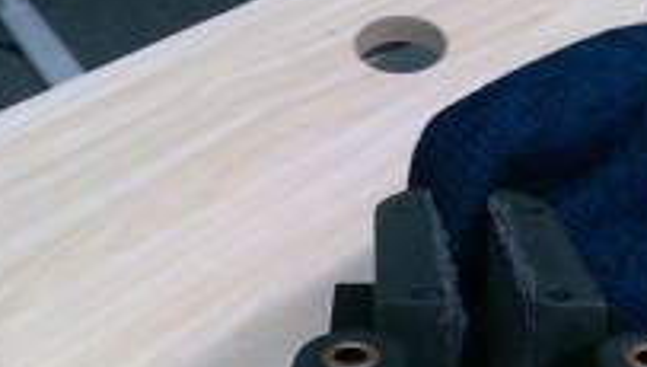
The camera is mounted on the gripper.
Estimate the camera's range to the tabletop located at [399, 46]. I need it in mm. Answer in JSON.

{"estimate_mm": 385}

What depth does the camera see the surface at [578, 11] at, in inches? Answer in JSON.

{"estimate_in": 15.0}

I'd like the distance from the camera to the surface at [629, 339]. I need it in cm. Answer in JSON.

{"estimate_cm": 6.7}

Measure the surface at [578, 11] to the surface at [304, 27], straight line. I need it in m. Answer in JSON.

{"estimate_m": 0.154}

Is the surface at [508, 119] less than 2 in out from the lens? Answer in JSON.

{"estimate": false}

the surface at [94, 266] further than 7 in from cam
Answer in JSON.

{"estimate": true}

